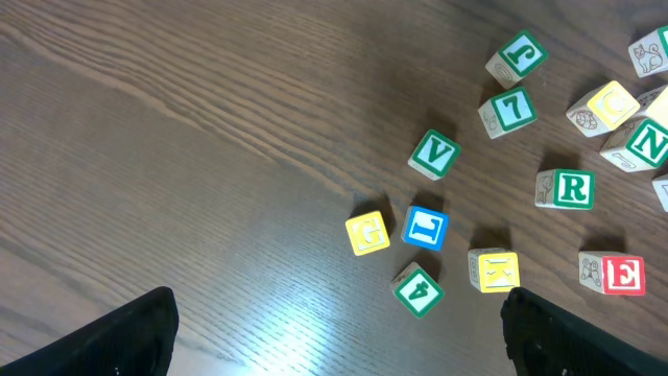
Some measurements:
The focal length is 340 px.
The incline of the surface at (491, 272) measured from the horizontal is 1°.
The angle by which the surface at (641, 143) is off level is 1°.
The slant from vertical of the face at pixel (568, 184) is 89°.
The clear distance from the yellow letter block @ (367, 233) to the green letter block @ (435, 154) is 0.05 metres.
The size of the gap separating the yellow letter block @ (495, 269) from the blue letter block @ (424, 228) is 0.03 metres.
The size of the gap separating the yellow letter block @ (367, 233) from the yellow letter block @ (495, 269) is 0.07 metres.
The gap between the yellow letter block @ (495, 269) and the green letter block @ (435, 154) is 0.06 metres.
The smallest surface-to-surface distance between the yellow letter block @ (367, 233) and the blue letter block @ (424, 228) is 0.01 metres.
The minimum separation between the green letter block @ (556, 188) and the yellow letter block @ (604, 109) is 0.03 metres.
